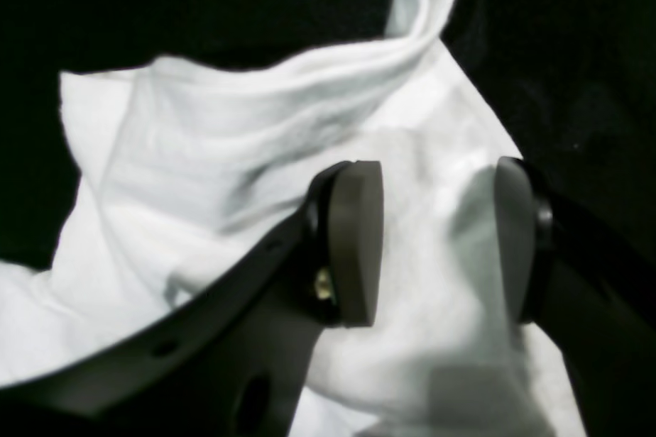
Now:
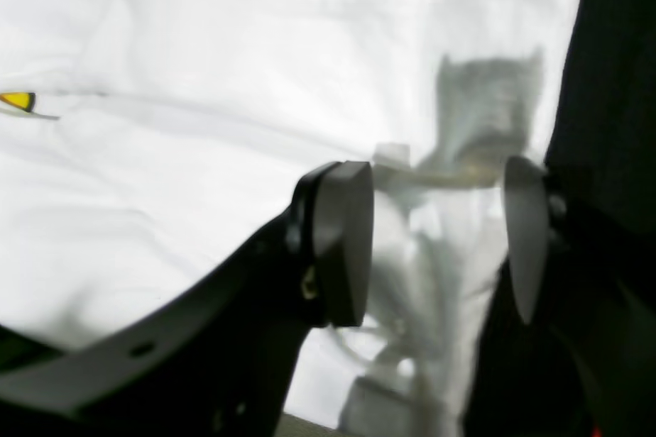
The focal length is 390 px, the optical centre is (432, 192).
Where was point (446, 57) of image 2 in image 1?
out of view
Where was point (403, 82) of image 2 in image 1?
out of view
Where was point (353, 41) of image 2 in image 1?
out of view
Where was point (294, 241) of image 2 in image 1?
on the gripper
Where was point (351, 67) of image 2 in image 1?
out of view
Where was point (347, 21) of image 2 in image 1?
out of view
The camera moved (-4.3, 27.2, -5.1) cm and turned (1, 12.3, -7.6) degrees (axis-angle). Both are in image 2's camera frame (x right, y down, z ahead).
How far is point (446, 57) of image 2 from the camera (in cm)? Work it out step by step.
Match in image 1: out of view, so can't triangulate
Depth by eye ≈ 15.5 cm
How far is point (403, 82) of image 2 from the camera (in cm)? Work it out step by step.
Match in image 1: out of view, so can't triangulate
Depth by eye ≈ 15.6 cm
